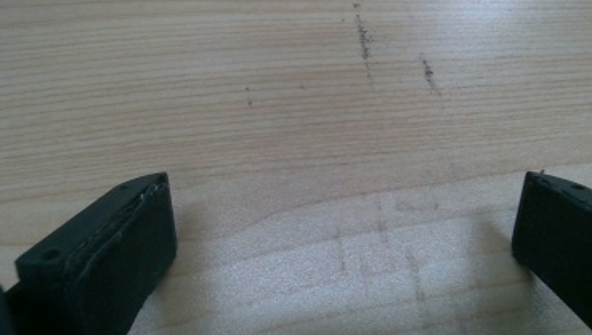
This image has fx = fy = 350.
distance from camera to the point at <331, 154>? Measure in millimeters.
About 110 mm.

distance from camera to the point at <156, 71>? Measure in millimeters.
About 128 mm.

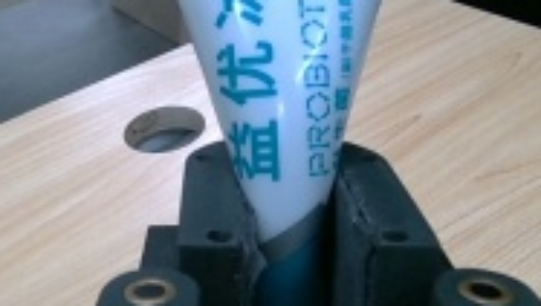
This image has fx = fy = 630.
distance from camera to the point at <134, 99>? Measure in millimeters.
About 409 mm.

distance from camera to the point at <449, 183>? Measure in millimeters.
About 317 mm.

